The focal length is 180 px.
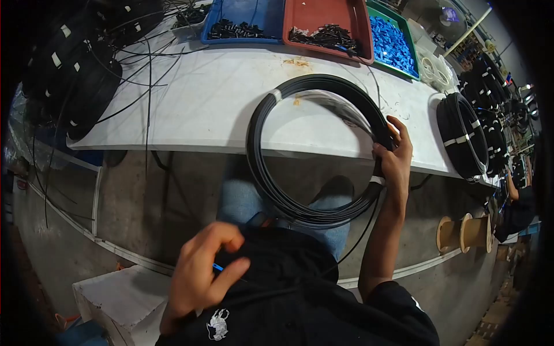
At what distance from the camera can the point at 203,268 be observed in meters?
0.166

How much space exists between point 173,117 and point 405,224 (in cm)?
148.6

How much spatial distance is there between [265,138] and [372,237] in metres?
0.296

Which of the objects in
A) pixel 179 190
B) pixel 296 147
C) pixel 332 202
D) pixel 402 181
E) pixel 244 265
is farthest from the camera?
pixel 179 190

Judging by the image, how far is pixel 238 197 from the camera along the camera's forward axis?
46.2 cm

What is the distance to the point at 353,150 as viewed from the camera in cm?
33.8

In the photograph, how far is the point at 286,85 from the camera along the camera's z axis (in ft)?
0.965

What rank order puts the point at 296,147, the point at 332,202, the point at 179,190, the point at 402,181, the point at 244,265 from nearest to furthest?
the point at 244,265
the point at 402,181
the point at 296,147
the point at 332,202
the point at 179,190

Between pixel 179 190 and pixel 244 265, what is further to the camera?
pixel 179 190

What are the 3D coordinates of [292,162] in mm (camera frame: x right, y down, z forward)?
(103, -78, 1079)

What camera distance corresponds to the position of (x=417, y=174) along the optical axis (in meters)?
1.120

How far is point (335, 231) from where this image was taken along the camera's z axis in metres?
0.451

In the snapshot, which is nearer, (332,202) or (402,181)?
(402,181)

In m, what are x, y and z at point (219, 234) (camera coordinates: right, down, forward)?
(-0.063, 0.068, 0.186)

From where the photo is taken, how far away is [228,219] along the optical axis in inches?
17.55

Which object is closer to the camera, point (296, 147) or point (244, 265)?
point (244, 265)

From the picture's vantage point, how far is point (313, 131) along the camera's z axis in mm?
342

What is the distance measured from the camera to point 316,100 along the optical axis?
0.360 m

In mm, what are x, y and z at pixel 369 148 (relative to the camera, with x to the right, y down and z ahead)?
(202, -57, 342)

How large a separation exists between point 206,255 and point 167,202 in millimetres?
1021

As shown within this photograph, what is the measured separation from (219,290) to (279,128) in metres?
0.292

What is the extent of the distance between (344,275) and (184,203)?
1062 mm

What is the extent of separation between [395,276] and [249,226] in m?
1.161
